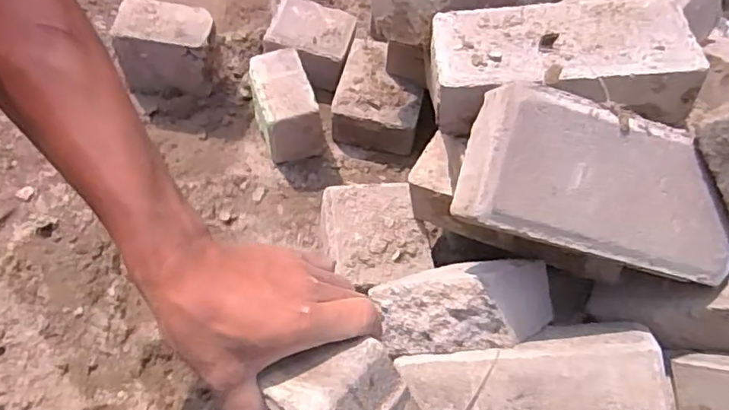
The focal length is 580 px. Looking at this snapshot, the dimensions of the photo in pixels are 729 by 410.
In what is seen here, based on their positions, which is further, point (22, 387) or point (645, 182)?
point (22, 387)

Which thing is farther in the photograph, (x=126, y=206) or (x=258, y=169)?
(x=258, y=169)

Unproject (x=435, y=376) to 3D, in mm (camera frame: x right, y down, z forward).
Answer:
(59, 142, 486)

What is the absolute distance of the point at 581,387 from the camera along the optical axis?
0.45 m

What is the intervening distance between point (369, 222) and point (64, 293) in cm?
32.6

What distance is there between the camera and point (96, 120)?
31.4cm

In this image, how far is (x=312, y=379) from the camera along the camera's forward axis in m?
0.33

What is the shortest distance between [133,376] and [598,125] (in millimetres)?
479

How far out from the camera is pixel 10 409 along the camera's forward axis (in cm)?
52.6

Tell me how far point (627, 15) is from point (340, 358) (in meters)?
0.38

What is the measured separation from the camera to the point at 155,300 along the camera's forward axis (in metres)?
0.32

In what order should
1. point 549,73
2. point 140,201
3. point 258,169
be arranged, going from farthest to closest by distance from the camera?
point 258,169, point 549,73, point 140,201

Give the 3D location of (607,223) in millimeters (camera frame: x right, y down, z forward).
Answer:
(178, 13, 431)

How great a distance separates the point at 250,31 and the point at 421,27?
32.0 cm

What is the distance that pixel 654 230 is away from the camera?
43.7 cm

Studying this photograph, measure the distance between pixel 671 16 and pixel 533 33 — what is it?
0.12 m

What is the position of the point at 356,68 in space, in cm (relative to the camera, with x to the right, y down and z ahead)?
(-1.0, -17.1, 72.9)

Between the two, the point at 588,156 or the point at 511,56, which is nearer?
the point at 588,156

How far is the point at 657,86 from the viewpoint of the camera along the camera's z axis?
468 millimetres

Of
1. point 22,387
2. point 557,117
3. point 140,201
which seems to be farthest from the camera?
point 22,387

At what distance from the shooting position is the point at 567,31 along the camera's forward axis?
19.36 inches

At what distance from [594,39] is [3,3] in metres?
0.42

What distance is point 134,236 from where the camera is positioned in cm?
31.3
